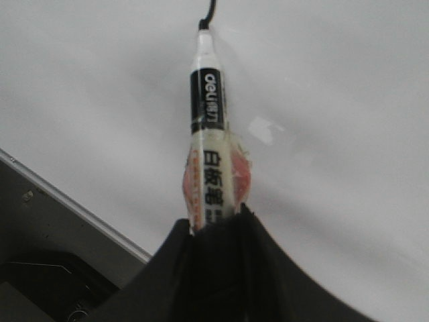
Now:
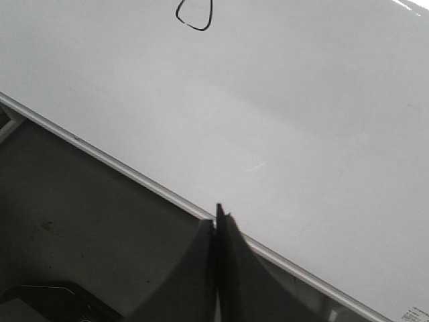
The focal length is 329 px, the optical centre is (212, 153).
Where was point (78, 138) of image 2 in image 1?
[20, 163]
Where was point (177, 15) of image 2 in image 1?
out of view
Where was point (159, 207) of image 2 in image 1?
hidden
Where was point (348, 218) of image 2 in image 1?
out of view
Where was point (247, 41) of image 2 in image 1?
[307, 72]
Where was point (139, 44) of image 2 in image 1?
[81, 40]
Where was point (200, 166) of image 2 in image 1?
hidden
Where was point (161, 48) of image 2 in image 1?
[124, 55]
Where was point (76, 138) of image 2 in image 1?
[17, 162]
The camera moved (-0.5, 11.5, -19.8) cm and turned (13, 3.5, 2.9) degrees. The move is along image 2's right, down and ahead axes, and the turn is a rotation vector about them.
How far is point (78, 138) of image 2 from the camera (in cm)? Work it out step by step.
Same point in image 1: (20, 163)
Lens distortion: small
With the camera's turn undone = (20, 163) rotated by (-13, -3.5, -2.9) degrees = (-13, 253)
Parallax in y = 253 - 138 = 115 px
Pixels from centre = 253 - 153 = 100 px
Depth = (focal length · move down - pixels from centre · move ahead) / parallax = (329 · 11.5 - 100 · (-19.8)) / 115 = (3783.5 - (-1980)) / 115 = 5763.5 / 115 = 50.1 cm
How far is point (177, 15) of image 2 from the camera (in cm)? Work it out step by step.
Same point in image 1: out of view, so can't triangulate
Estimated depth ≈ 37.2 cm
